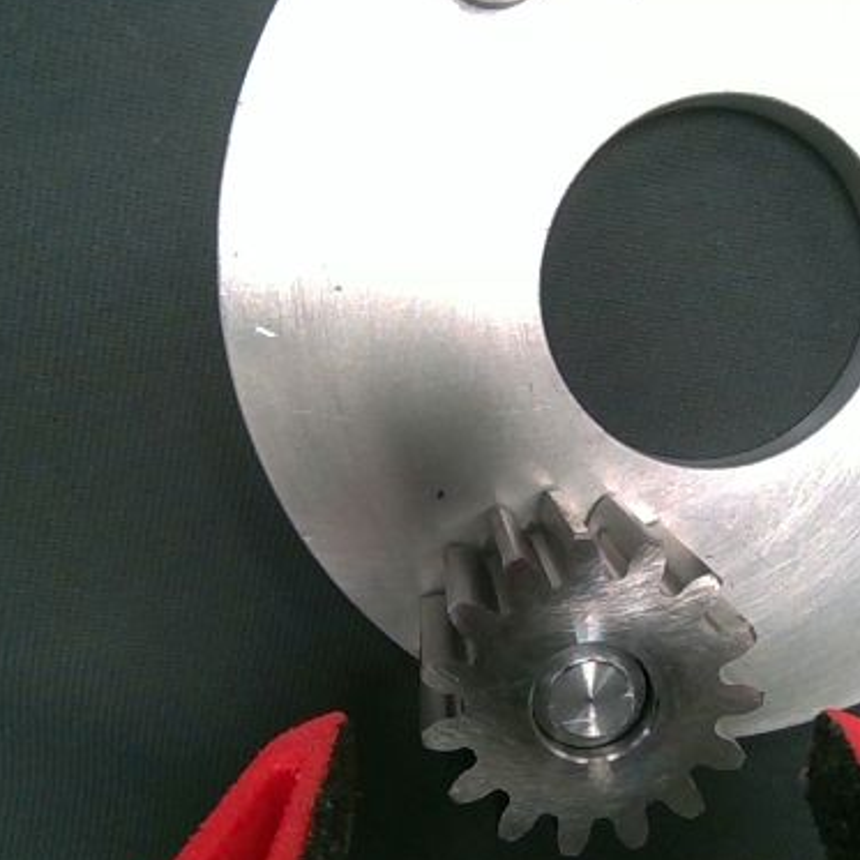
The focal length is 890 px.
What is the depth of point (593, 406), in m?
0.134
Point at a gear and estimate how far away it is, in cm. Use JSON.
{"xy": [575, 642], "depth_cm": 10.9}
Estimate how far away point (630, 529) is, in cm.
11.6
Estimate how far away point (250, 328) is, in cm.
12.2
